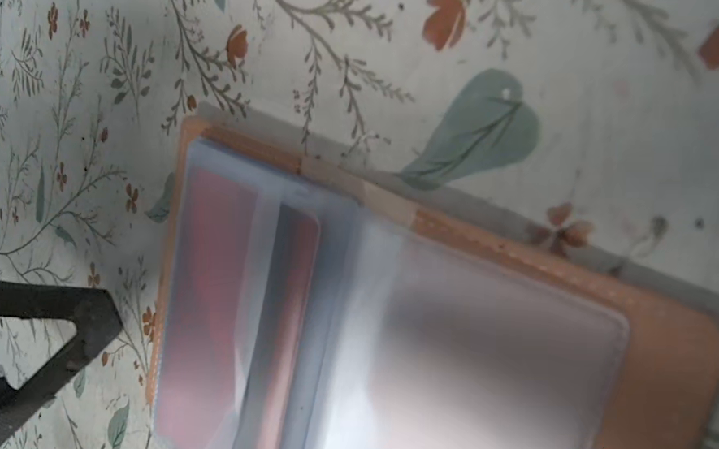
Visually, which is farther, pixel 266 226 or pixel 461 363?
pixel 266 226

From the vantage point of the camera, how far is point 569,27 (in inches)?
4.13

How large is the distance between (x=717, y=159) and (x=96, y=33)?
248mm

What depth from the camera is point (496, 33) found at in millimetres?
114

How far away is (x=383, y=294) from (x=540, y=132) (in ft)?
0.147

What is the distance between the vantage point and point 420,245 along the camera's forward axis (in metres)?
0.119

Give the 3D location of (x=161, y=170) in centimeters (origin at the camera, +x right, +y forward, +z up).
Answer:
(-7.8, 20.8, 2.0)

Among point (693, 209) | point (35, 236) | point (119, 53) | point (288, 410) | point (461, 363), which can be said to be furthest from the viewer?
point (35, 236)

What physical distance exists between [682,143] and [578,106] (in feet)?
0.059

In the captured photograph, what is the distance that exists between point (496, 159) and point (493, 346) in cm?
3.5

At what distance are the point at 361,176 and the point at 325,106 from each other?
0.074 ft

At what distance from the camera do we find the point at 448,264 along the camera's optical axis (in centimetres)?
11.5

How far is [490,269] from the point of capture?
0.110 meters

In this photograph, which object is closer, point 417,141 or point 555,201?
point 555,201

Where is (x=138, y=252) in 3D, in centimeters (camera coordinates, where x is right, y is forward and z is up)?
(-9.3, 22.2, -1.1)

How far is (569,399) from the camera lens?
0.328 ft

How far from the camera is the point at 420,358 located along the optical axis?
0.118 m

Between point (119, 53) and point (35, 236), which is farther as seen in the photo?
point (35, 236)

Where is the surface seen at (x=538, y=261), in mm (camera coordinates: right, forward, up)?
(33, 107, -7)

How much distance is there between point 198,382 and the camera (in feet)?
0.531

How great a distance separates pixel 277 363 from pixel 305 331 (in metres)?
0.013

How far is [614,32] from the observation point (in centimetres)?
10.0

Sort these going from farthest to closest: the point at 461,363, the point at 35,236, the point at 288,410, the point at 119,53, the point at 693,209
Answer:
the point at 35,236, the point at 119,53, the point at 288,410, the point at 461,363, the point at 693,209
